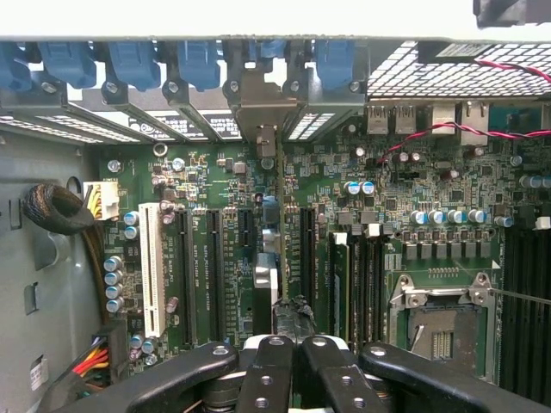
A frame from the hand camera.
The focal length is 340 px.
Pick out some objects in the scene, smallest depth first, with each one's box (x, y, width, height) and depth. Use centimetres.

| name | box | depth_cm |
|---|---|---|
| blue plastic clip | [108, 41, 53, 51] | 10.0 |
| blue plastic clip | [38, 42, 58, 47] | 10.2 |
| blue plastic clip | [177, 40, 43, 52] | 10.3 |
| blue plastic clip | [314, 40, 41, 50] | 10.3 |
| white expansion slot | [139, 203, 26, 134] | 21.6 |
| cylindrical capacitor | [123, 211, 16, 14] | 22.0 |
| cylindrical capacitor | [124, 226, 15, 14] | 22.1 |
| cylindrical capacitor | [104, 270, 18, 16] | 22.3 |
| cylindrical capacitor | [103, 256, 19, 16] | 22.3 |
| cylindrical capacitor | [105, 284, 17, 15] | 22.4 |
| cylindrical capacitor | [106, 297, 18, 16] | 22.4 |
| cylindrical capacitor | [344, 182, 17, 13] | 22.4 |
| black memory slot | [176, 210, 21, 135] | 22.5 |
| cylindrical capacitor | [165, 297, 14, 17] | 22.6 |
| black memory slot | [206, 210, 20, 131] | 22.7 |
| cylindrical capacitor | [428, 210, 15, 15] | 23.0 |
| cylindrical capacitor | [467, 209, 19, 15] | 23.1 |
| cylindrical capacitor | [448, 210, 15, 14] | 23.1 |
| cylindrical capacitor | [520, 176, 22, 12] | 23.3 |

